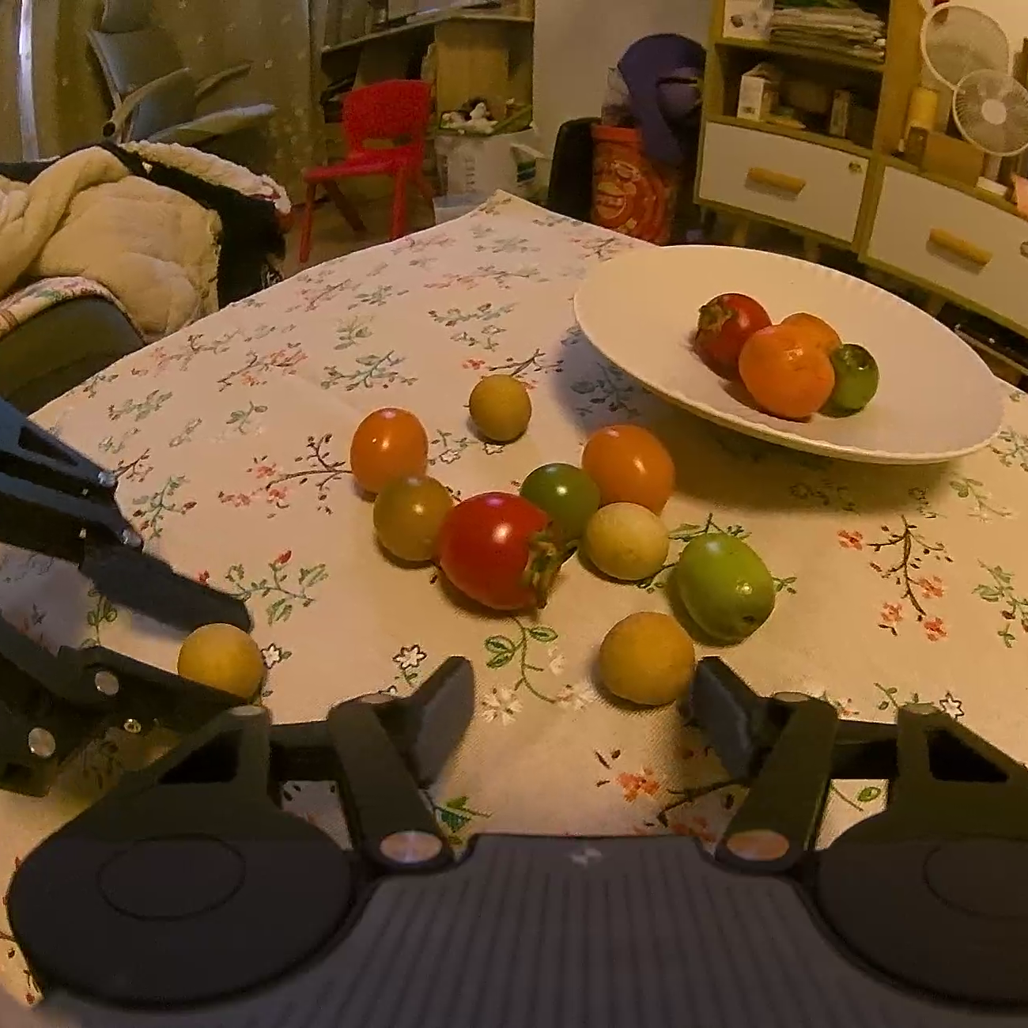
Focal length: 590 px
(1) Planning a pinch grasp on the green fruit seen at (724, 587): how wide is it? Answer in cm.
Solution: About 2.7 cm.
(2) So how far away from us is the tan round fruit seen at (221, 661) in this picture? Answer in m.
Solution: About 0.141 m.
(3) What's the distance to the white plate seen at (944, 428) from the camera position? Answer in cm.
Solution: About 21.7 cm.
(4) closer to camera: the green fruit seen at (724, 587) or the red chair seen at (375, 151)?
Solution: The green fruit.
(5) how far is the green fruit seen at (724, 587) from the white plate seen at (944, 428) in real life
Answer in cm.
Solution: About 14.2 cm.
